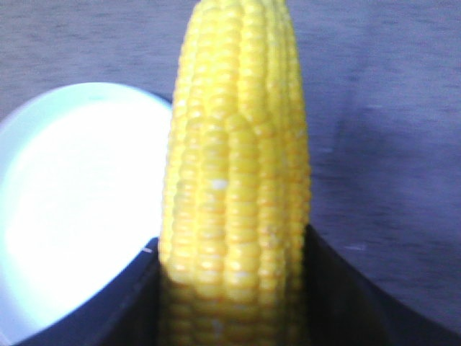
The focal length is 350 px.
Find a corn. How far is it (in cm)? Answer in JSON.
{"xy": [238, 194], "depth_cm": 8.7}
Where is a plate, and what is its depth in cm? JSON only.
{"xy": [83, 147], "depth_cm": 25.2}
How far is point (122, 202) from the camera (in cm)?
23.8
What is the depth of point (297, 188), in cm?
10.0
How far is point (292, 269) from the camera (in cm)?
9.5
